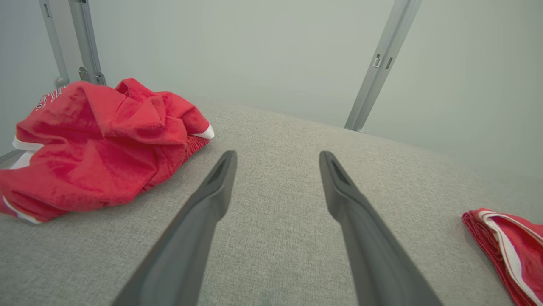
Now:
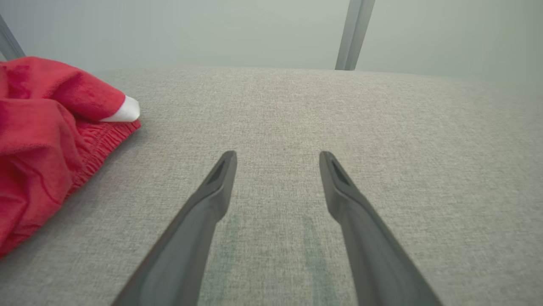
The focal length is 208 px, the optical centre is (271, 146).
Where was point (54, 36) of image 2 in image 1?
[128, 53]
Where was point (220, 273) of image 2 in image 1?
[252, 234]
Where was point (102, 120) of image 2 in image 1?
[194, 134]
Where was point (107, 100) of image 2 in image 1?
[202, 124]
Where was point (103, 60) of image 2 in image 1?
[160, 78]
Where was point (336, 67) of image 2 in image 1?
[344, 127]
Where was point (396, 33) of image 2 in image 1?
[401, 106]
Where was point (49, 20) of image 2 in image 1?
[128, 40]
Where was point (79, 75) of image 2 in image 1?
[193, 108]
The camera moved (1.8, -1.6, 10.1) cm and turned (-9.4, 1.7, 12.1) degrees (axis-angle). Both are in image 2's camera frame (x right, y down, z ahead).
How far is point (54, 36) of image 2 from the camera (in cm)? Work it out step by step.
Match in image 1: (128, 53)
Lens distortion: too large to triangulate
Depth ≈ 56.9 cm
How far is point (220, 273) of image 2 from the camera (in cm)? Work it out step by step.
Match in image 1: (252, 234)
Lens distortion: small
Corrected for the turn = (252, 234) rotated by (9.4, -1.7, -12.1) degrees = (261, 199)
Shift in y = 199 − 273 = -74 px
Pixels from centre = 199 − 146 = 53 px
Depth = (focal length × move down − pixels from centre × move ahead) / shift = (208 × (-1.6) − 53 × 10.1) / (-74) = (-332.8 − 535.3) / (-74) = -868.1 / (-74) = 11.7 cm
